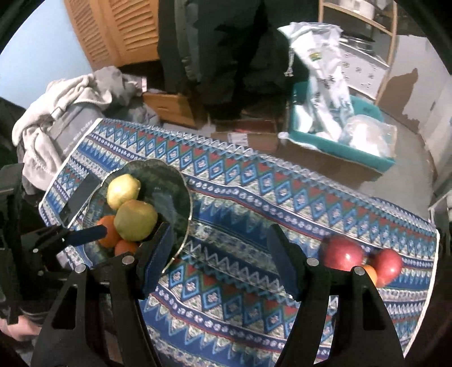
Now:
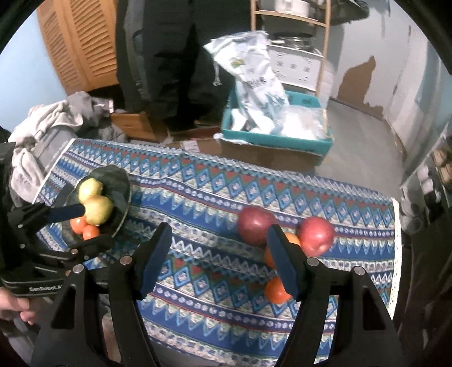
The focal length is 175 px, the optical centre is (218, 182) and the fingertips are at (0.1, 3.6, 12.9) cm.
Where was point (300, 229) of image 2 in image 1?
[375, 260]
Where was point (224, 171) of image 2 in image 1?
[307, 186]
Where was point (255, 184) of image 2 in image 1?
[338, 206]
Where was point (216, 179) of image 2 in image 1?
[299, 196]
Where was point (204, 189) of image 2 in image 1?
[285, 207]
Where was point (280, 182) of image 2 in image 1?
[362, 207]
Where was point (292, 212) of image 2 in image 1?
[366, 240]
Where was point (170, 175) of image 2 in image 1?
[244, 184]
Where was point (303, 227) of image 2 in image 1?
[377, 258]
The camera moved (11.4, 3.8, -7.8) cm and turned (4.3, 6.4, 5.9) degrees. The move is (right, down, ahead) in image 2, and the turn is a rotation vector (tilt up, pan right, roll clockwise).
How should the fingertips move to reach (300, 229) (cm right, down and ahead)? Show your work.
In image 1: (375, 260)
Lens distortion: too large to triangulate
Depth ≈ 27.3 cm
Right of the camera ≈ 14.3 cm
Down from the camera ≈ 8.2 cm
Offset = (right, down, depth) - fingertips = (14.3, 8.2, 27.3) - (0.1, 3.6, 12.9) = (14.2, 4.6, 14.4) cm
Between the fingers? no
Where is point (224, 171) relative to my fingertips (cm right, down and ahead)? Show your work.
In image 1: (307, 186)
Lens distortion: too large to triangulate
Depth ≈ 37.6 cm
Right of the camera = (x - centre x) · depth / focal length = (224 - 218) · 37.6 / 175 = 1.3 cm
Down from the camera = (y - centre y) · depth / focal length = (171 - 182) · 37.6 / 175 = -2.4 cm
Offset = (right, down, depth) - fingertips = (1.3, -2.4, 37.6) - (0.1, 3.6, 12.9) = (1.2, -6.0, 24.7) cm
Between the fingers? no
